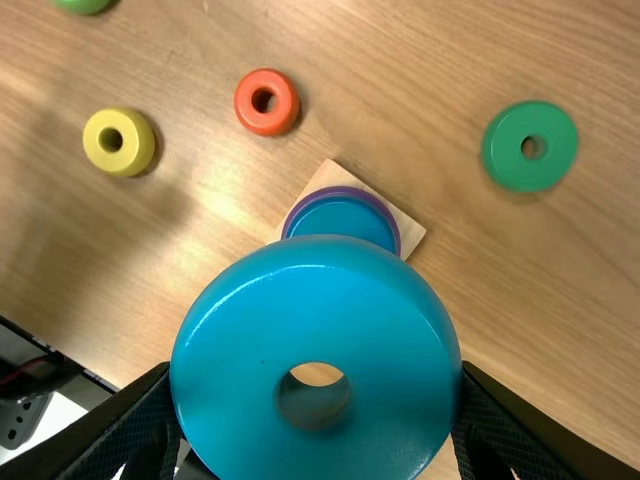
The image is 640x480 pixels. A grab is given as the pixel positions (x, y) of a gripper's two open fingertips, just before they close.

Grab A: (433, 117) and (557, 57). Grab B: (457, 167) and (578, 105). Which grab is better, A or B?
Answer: B

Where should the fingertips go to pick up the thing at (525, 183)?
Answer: [[517, 87], [526, 206]]

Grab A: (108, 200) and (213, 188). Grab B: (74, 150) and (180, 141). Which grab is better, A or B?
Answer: B

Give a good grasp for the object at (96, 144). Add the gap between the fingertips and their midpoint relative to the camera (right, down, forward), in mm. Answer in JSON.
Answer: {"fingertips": [[123, 189], [129, 94]], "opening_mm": 69, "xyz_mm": [-137, -72, 283]}

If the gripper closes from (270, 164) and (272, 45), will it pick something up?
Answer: Yes

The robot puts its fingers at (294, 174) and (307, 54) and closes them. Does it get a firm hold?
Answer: No

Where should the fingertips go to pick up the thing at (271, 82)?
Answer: [[240, 142], [300, 67]]

